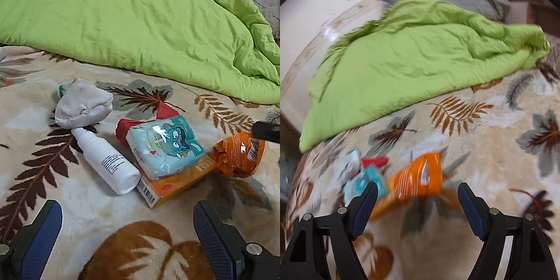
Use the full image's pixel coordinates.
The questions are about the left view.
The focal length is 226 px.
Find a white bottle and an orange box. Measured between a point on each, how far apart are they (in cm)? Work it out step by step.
White bottle: pixel (105, 166), depth ~ 20.2 cm
Orange box: pixel (173, 183), depth ~ 21.2 cm
Gap across the image ~ 6.7 cm
Depth gap = 21.2 - 20.2 = 1.0 cm
Straight-line distance = sqrt(gap across the image**2 + depth gap**2) = sqrt(6.7**2 + 1.0**2) = 6.8 cm
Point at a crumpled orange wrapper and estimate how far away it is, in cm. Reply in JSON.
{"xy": [240, 155], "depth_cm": 23.3}
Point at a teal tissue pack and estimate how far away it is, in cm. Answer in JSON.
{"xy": [164, 144], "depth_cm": 21.1}
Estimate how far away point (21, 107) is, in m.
0.24
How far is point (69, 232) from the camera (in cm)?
16.5
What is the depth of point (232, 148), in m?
0.23
